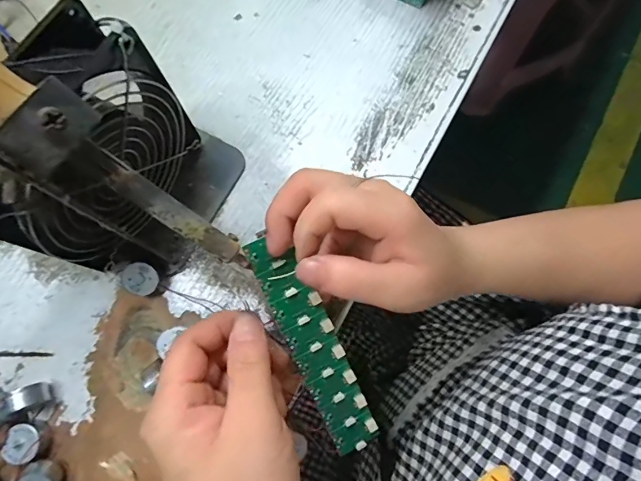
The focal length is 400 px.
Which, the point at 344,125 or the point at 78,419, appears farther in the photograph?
the point at 344,125

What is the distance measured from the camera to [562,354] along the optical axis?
0.233 m

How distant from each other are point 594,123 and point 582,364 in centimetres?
106.6

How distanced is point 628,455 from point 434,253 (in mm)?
122

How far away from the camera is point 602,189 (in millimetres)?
1020

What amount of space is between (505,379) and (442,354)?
15.6cm

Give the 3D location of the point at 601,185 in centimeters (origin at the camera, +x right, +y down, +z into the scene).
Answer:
(72.1, -14.1, 102.1)

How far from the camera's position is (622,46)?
3.572ft

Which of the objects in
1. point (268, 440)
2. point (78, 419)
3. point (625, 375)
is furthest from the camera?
point (78, 419)

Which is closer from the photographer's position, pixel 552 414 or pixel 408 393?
pixel 552 414

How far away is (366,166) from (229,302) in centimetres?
14.3

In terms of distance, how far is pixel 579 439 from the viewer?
195 millimetres

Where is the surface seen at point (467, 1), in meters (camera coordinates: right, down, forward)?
(0.126, -0.204, 0.340)

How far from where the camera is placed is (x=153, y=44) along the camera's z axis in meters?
0.335

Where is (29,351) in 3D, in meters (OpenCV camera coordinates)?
(-0.199, 0.076, 0.272)

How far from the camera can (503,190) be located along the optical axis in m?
1.019

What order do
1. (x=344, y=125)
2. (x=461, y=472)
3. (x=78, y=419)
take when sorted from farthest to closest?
(x=344, y=125) > (x=78, y=419) > (x=461, y=472)

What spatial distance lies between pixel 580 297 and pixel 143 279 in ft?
1.000

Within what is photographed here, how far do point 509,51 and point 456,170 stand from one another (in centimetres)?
29.5

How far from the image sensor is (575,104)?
1009 millimetres

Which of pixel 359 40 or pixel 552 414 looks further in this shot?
pixel 359 40

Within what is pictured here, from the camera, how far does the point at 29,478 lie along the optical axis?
0.236 m

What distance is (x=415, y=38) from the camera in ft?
1.090
